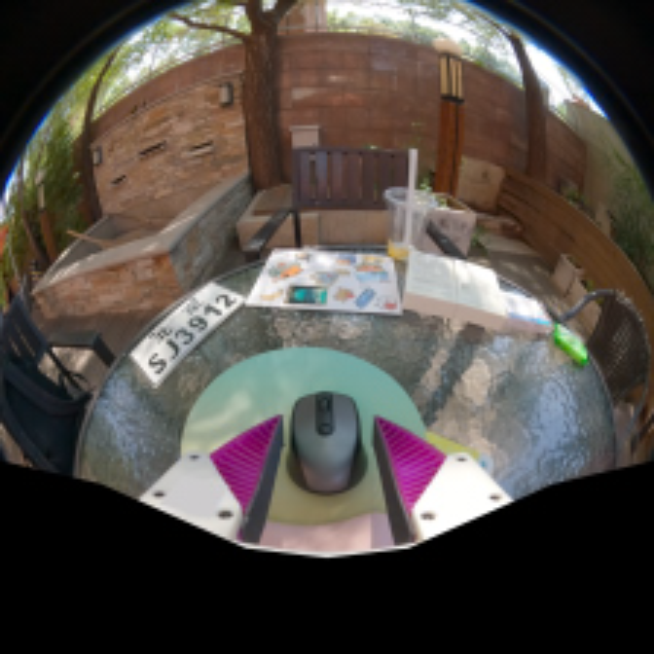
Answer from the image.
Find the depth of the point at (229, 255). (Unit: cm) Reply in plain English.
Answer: The point at (229, 255) has a depth from the camera of 196.7 cm.
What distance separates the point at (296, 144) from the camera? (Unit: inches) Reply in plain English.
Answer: Seen from the camera, the point at (296, 144) lies at a depth of 92.0 in.
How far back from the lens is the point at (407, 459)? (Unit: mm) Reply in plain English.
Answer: Along the camera's viewing axis, the point at (407, 459) is 102 mm out.
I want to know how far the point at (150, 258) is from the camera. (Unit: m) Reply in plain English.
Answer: From the viewpoint of this photo, the point at (150, 258) is 1.192 m away.
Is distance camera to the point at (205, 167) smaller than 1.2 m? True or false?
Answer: False
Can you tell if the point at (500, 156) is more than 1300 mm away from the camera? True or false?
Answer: True
